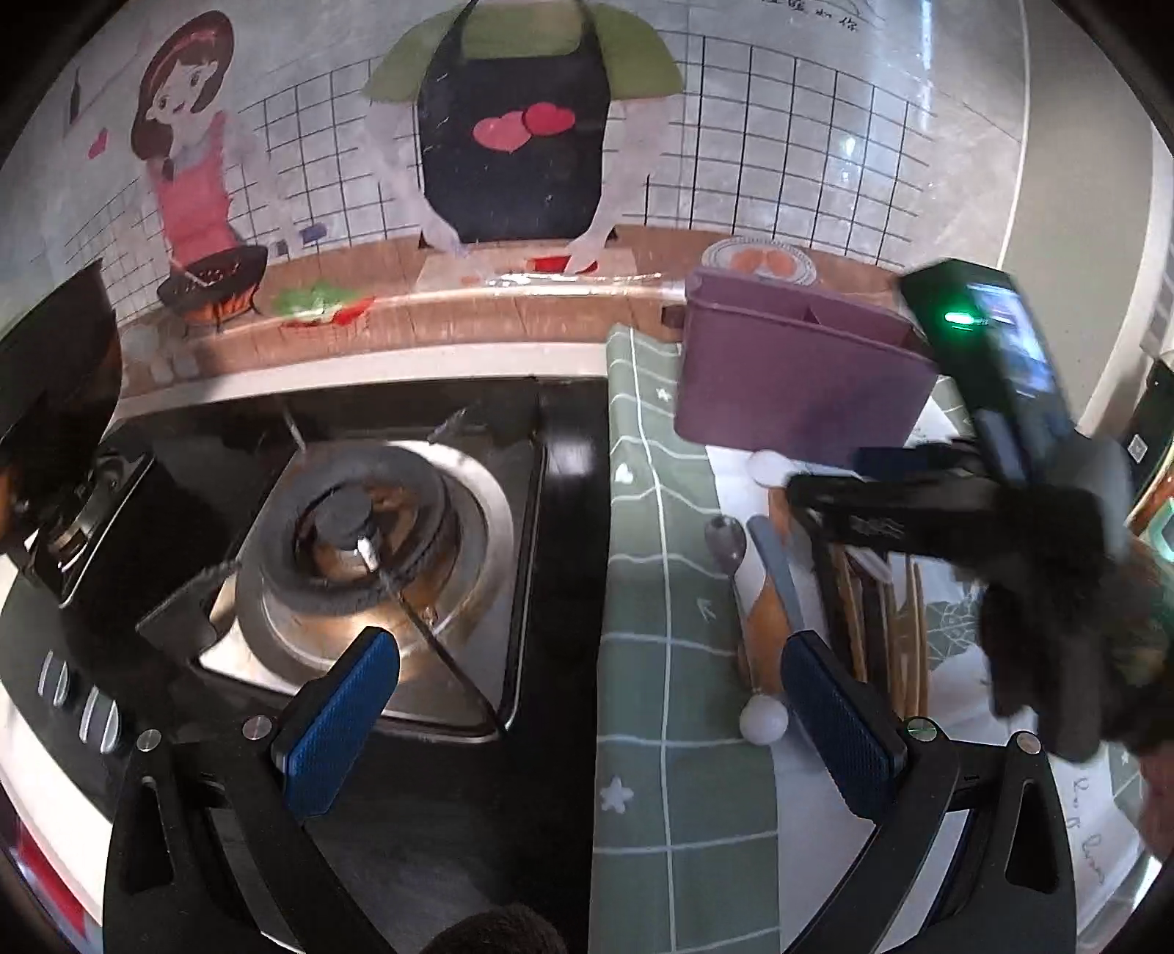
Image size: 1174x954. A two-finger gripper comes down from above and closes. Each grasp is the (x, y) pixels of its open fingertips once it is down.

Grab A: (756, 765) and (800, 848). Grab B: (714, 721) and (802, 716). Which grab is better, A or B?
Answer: B

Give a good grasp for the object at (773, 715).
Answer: [[730, 685], [790, 757]]

